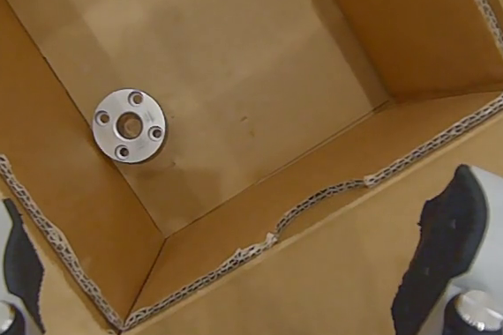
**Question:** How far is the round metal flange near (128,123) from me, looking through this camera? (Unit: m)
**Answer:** 0.329 m

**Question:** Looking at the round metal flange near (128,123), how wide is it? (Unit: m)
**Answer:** 0.056 m

